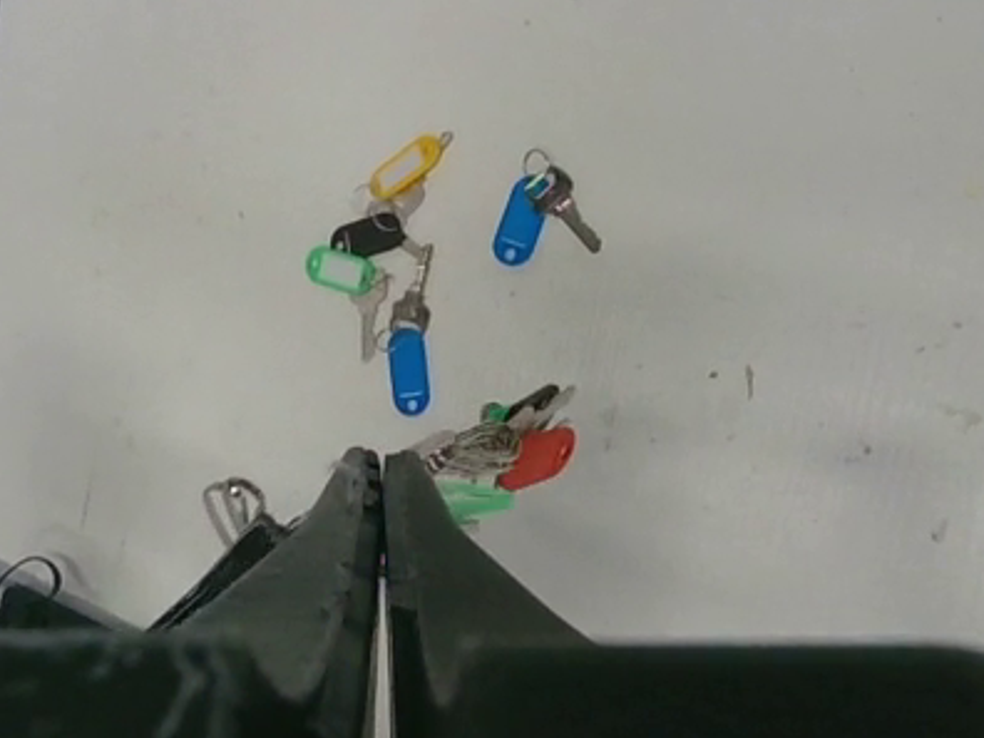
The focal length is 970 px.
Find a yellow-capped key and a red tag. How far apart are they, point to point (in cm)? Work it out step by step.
Yellow-capped key: pixel (416, 162), depth ≈ 54.0 cm
Red tag: pixel (547, 448), depth ≈ 48.6 cm
Offset in the image plane ≈ 16.7 cm
Depth offset = 54.0 − 48.6 = 5.4 cm
Straight-line distance = √(offset in the image plane² + depth offset²) = √(16.7² + 5.4²) = 17.6 cm
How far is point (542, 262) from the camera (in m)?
0.50
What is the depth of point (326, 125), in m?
0.58
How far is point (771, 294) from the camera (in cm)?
43.8
